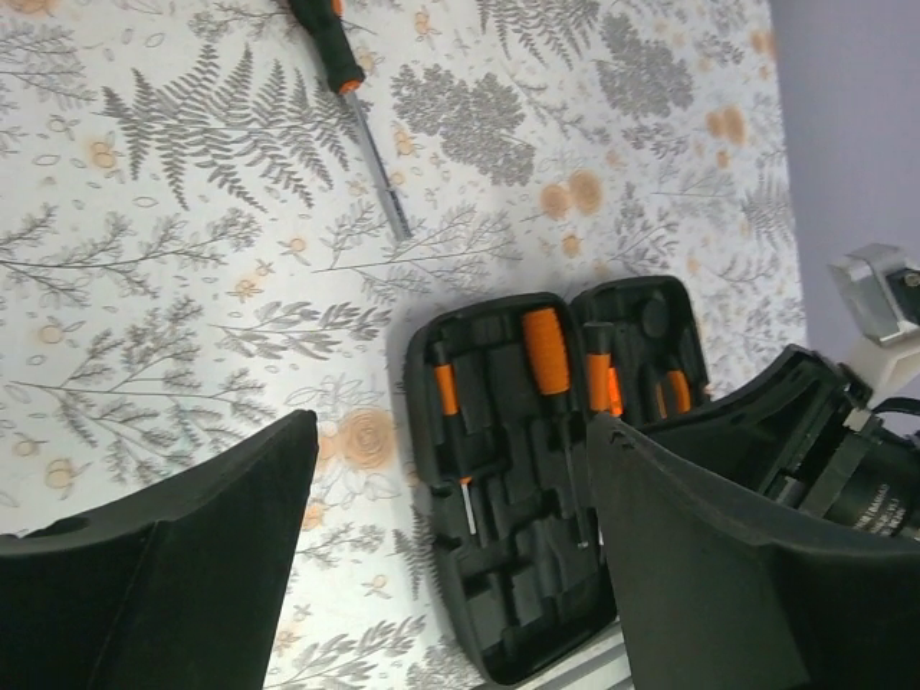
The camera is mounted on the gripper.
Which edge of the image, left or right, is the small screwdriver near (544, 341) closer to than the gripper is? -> Right
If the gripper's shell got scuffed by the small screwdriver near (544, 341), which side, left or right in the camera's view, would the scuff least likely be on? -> Left
